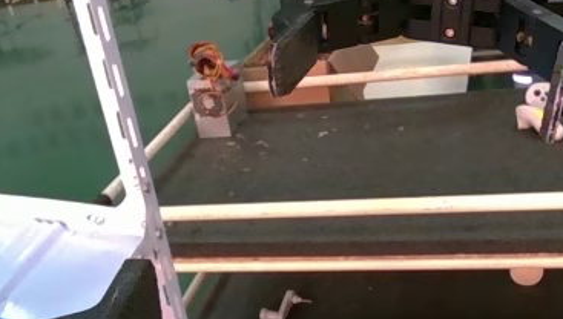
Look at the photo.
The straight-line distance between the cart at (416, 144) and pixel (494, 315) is 0.4 m.
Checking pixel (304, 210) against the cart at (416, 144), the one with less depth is pixel (304, 210).
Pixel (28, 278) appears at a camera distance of 0.6 m.
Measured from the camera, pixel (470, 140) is 1.4 m away.
